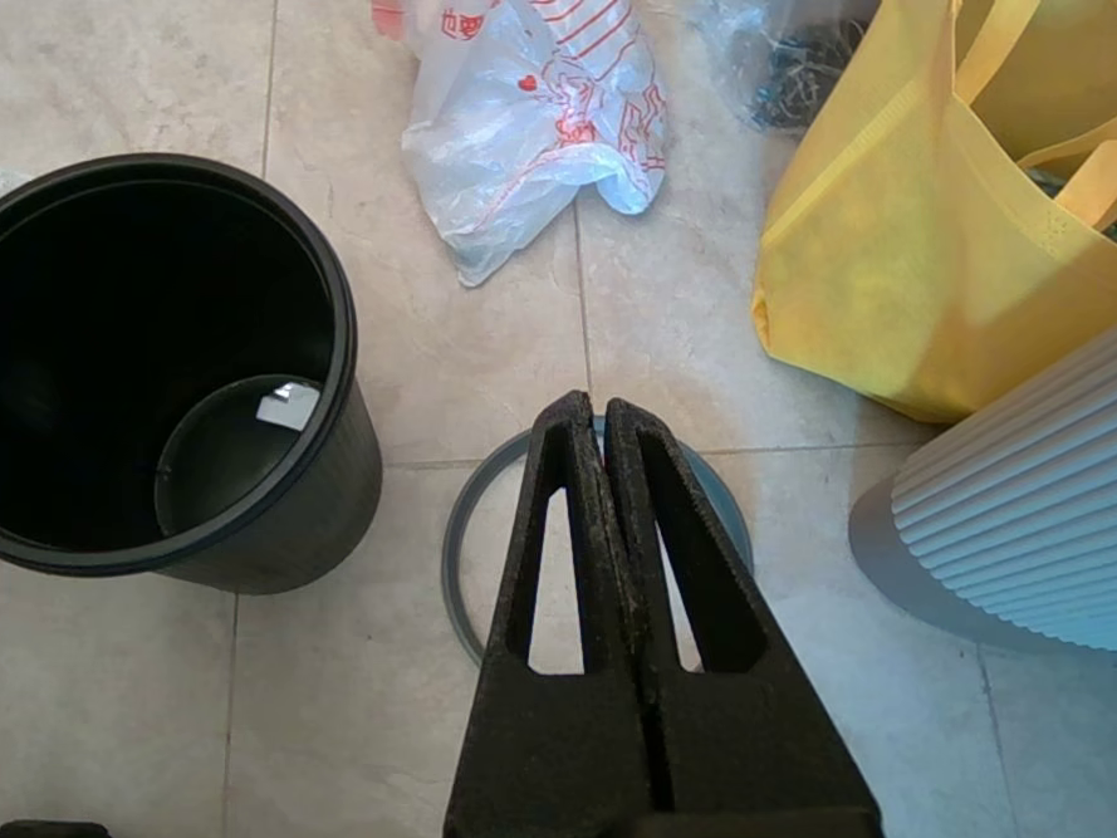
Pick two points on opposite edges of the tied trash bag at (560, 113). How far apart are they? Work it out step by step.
Actual span ≈ 23.8 cm
Edge pixels: (402, 148), (661, 91)
Apparent span = √((661 − 402)² + (148 − 91)²) = 265 px
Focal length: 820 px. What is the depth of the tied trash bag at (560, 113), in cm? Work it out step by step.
Distance = focal length × actual span / apparent span = 820 × 23.8 / 265 = 73.6 cm
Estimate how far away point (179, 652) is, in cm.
64.4
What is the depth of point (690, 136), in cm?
81.4
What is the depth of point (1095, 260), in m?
0.424
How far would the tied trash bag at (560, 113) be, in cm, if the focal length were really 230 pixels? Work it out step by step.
Distance = focal length × actual span / apparent span = 230 × 23.8 / 265 = 20.7 cm
